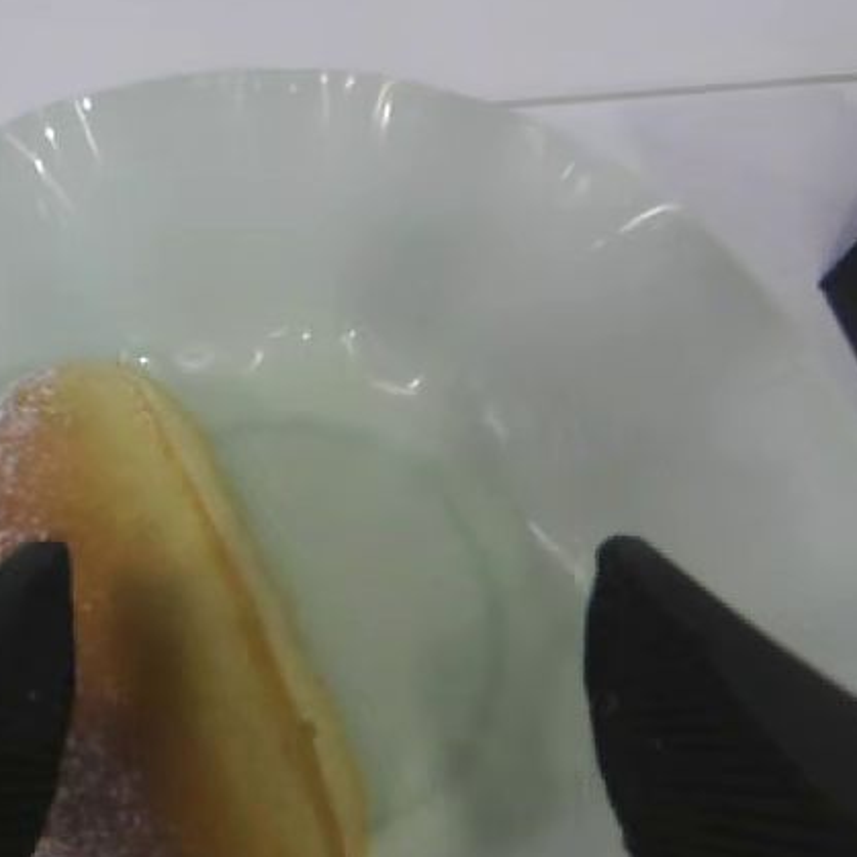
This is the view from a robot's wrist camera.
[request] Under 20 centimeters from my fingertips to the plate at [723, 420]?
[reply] Yes
